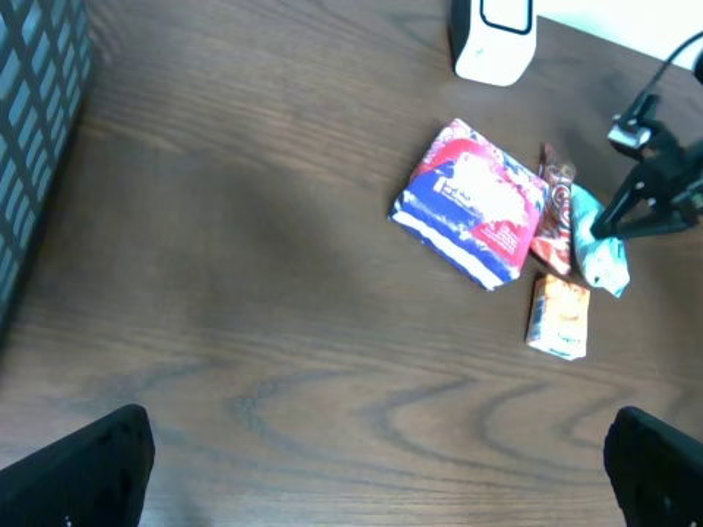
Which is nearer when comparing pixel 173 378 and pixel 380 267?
pixel 173 378

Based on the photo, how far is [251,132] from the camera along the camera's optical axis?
1.506ft

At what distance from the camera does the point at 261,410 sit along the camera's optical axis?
379 millimetres

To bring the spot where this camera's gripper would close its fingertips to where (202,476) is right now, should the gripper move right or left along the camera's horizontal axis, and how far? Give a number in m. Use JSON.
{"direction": "left", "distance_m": 0.113}

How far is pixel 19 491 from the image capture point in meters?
0.065

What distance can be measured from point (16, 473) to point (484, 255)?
1.389 feet

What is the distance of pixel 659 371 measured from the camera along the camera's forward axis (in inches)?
20.44

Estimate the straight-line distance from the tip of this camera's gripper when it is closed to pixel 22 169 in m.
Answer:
0.315

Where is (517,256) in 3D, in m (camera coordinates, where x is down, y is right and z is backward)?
(-0.006, 0.164, -0.461)

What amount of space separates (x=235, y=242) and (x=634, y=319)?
17.86 inches

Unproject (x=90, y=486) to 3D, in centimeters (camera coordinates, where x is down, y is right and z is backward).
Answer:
(3.6, -4.3, -7.9)

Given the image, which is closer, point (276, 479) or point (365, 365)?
point (276, 479)

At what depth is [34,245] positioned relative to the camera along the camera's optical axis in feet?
1.211

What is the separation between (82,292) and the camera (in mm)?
369

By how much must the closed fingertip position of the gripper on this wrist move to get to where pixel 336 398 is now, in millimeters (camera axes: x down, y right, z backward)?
(80, -17, -304)

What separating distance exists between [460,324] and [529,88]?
13.68 inches

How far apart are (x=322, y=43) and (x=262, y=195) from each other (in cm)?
20.5

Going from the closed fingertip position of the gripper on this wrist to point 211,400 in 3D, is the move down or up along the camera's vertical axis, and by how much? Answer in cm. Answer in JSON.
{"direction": "down", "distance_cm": 7.1}

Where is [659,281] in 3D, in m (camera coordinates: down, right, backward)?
(0.023, 0.383, -0.567)

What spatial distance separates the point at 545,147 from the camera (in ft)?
1.885

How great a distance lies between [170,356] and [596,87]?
2.133 ft

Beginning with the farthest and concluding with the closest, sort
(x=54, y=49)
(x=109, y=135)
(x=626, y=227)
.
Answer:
(x=626, y=227) → (x=109, y=135) → (x=54, y=49)

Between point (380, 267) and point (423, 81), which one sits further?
point (423, 81)

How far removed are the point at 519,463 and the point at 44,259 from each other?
1.422 ft

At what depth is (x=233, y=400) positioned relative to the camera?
0.376m

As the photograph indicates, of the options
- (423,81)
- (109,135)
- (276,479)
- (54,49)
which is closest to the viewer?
(54,49)

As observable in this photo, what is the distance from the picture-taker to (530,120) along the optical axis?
0.587 m
